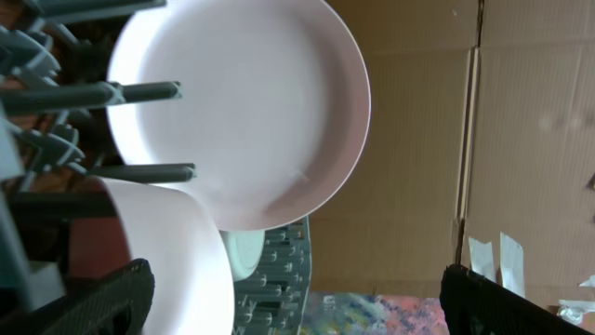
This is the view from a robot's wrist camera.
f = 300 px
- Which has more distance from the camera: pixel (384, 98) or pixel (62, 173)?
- pixel (384, 98)
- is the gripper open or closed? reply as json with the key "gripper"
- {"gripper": "open"}
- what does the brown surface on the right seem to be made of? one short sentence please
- it seems to be made of cardboard.
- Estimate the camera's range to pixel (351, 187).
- approx. 72.0 centimeters
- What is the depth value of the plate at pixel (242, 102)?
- approx. 23.1 centimeters
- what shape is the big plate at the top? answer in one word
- round
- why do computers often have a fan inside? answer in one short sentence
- a fan moves hot air away so the parts don't overheat.
